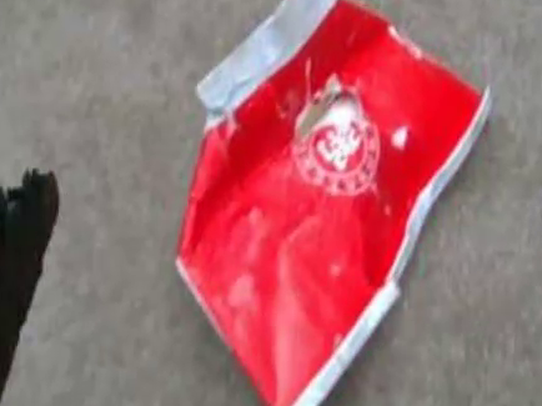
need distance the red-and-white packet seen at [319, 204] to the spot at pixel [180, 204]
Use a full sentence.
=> In the real scene, the red-and-white packet seen at [319, 204] and the spot at pixel [180, 204] are separated by 3.4 inches, point to point.
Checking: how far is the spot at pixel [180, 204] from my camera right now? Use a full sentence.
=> From the look of it, the spot at pixel [180, 204] is 12.2 inches from the camera.
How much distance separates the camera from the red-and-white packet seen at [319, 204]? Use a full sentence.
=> From the lens, the red-and-white packet seen at [319, 204] is about 9.9 inches away.
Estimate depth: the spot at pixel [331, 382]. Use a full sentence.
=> The spot at pixel [331, 382] lies at roughly 9.1 inches from the camera.
